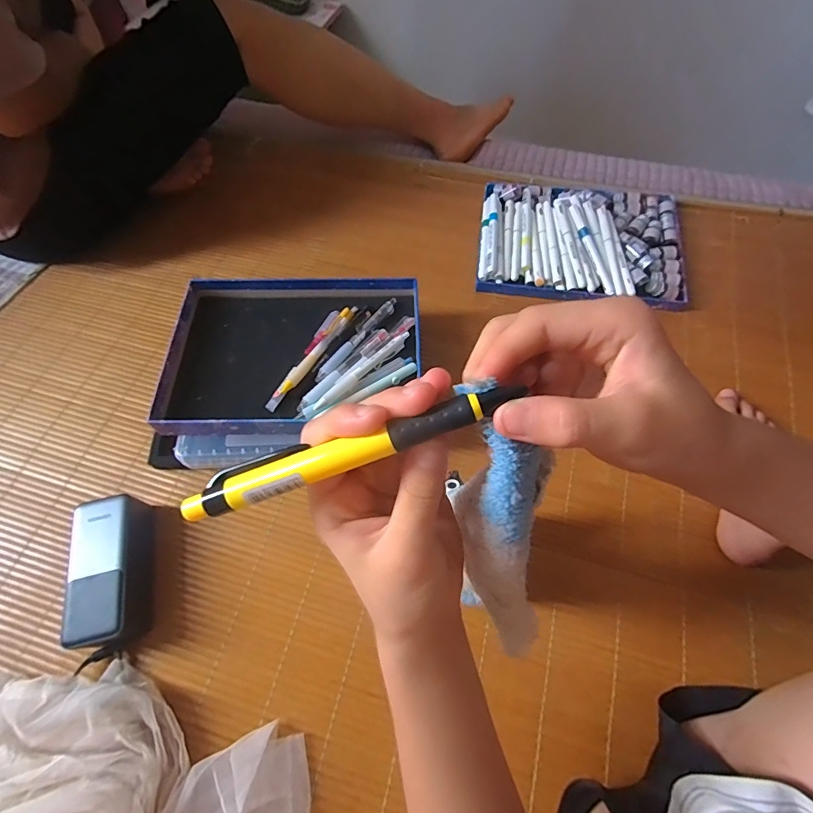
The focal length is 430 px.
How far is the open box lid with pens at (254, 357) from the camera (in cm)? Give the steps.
Endpoints: (163, 364), (422, 360)
Real size ≈ 28.8 cm
Apparent size = √((422 − 163)² + (364 − 360)²) = 259 px
Depth = focal length × real size ÷ apparent size = 430 × 28.8 ÷ 259 = 47.8 cm
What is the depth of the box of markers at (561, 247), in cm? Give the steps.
Endpoints: (479, 236), (683, 254)
Real size ≈ 29.1 cm
Apparent size = √((683 − 479)² + (254 − 236)²) = 205 px
Depth = focal length × real size ÷ apparent size = 430 × 29.1 ÷ 205 = 61.0 cm
